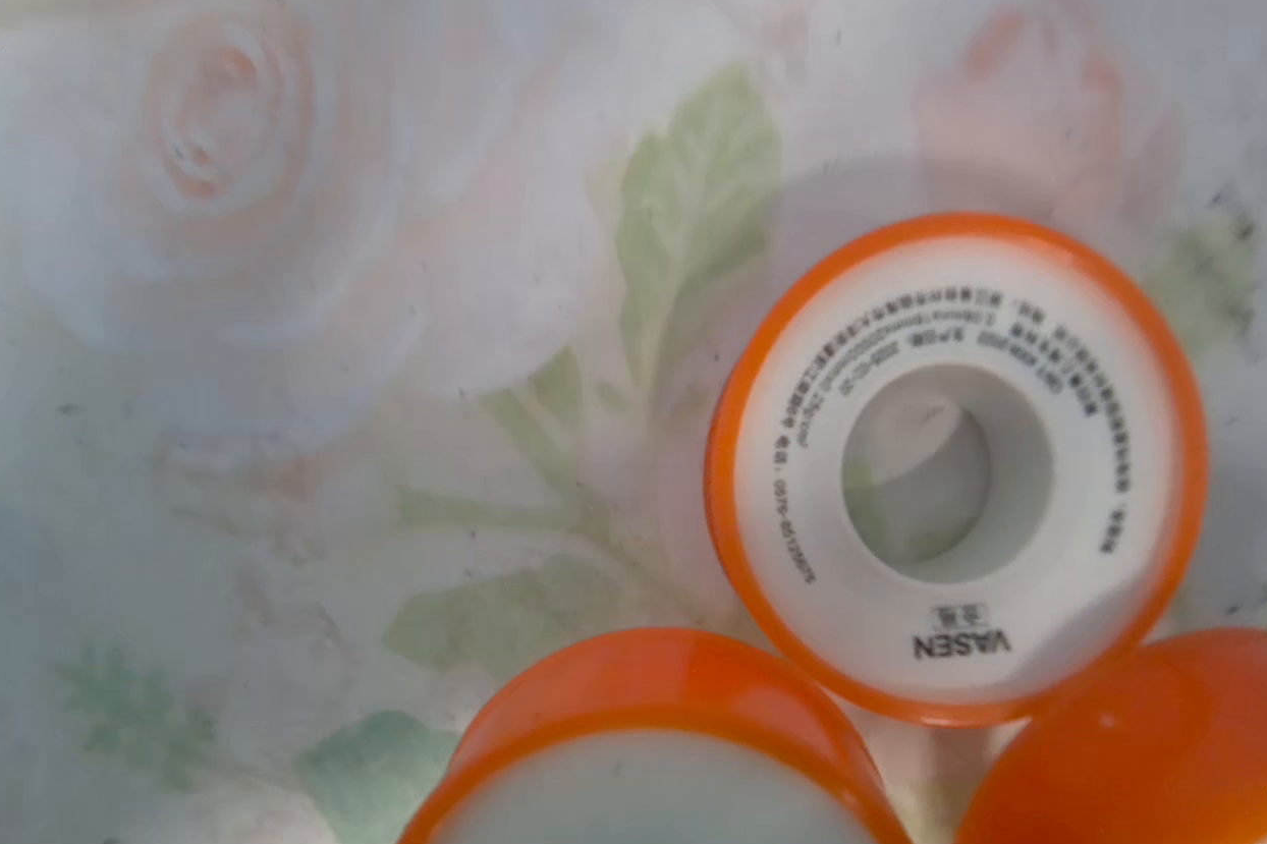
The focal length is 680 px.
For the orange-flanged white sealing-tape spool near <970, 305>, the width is 74 millimetres.
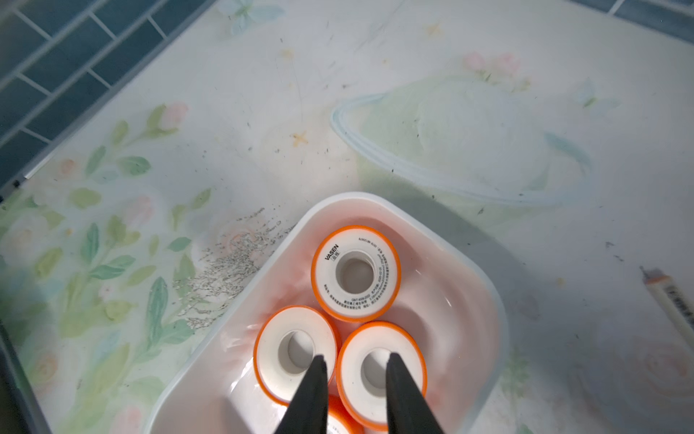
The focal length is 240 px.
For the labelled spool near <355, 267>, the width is 71 millimetres.
